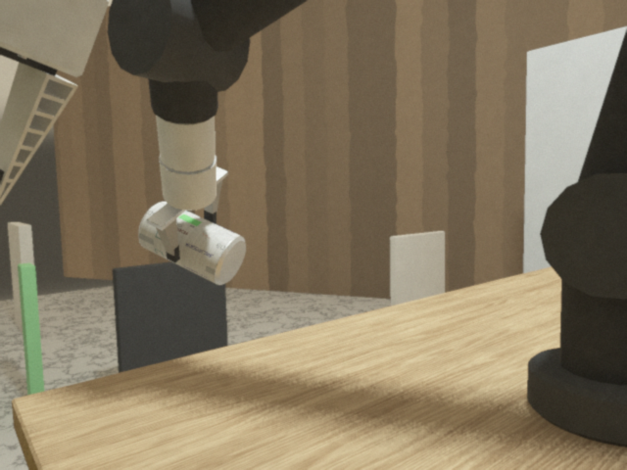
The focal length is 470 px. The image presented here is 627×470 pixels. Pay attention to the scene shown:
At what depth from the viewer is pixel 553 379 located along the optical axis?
342 mm

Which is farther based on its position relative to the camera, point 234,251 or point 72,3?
point 234,251

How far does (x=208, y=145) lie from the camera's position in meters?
0.485

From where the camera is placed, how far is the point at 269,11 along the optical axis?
0.385 metres

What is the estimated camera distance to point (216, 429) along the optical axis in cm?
35.0

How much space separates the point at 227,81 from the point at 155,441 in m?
0.313

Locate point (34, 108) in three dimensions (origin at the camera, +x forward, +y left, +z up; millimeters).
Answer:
(328, 194, 88)

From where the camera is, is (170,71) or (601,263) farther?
(170,71)

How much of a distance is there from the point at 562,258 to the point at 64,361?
8.097 ft

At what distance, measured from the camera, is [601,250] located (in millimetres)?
315

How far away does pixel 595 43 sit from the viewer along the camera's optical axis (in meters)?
1.661

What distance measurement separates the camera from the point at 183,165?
485mm

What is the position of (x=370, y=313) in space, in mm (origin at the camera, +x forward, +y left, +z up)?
(671, -81, -112)

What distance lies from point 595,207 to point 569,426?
0.153m

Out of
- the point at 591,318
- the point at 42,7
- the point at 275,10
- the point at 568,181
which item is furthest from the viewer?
the point at 568,181

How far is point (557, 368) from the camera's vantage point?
0.360 metres

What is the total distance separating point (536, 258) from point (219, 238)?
1.653 meters
